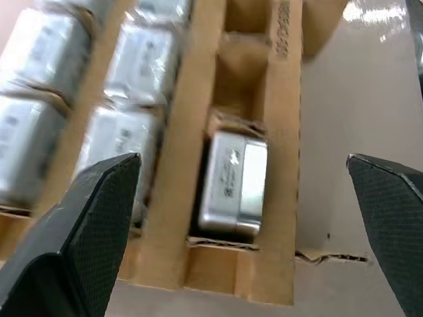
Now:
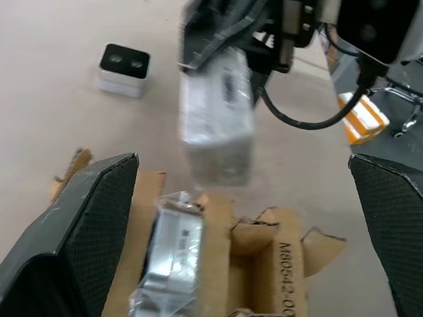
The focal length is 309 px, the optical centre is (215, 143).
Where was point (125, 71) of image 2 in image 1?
out of view
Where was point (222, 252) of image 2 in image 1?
[217, 5]
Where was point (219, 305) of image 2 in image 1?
[210, 42]
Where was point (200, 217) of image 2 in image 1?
out of view
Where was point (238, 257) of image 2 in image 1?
[243, 31]
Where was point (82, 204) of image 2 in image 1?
on the gripper
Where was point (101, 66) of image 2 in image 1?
out of view
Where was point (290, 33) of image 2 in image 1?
out of view
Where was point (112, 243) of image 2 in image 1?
on the gripper
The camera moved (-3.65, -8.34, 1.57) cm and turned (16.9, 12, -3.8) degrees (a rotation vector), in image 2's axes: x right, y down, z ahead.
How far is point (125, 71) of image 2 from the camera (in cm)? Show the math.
Same point in image 1: out of view, so can't triangulate
Estimated depth ≈ 25.1 cm
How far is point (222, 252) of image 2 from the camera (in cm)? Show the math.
Same point in image 1: (217, 5)
Lens distortion: small
Corrected for the turn = (217, 5) rotated by (-16.9, -12, 3.8) degrees = (159, 101)
Disparity in y = 101 - 252 = -151 px
Pixels from centre = 101 - 143 = -42 px
Depth = (focal length * move down - pixels from centre * move ahead) / disparity = (309 * (-8.34) - (-42) * 1.57) / (-151) = (-2577.06 - (-65.94)) / (-151) = -2511.12 / (-151) = 16.6 cm
